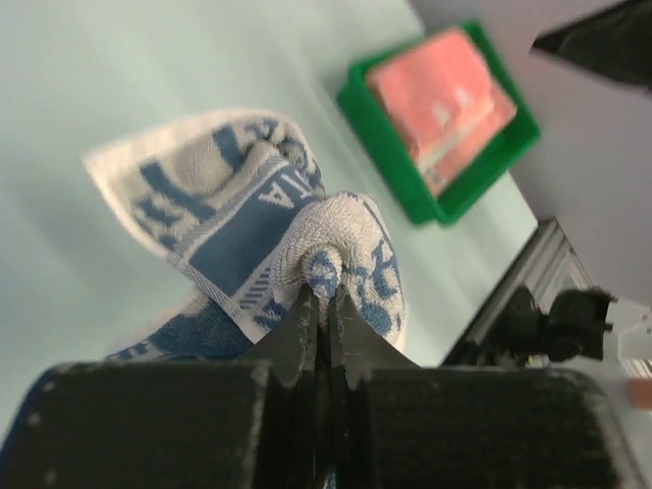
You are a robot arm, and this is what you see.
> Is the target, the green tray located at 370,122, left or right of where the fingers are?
right
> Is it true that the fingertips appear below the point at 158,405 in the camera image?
no
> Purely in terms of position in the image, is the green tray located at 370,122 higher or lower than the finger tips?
higher
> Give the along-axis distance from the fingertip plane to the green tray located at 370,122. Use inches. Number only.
15
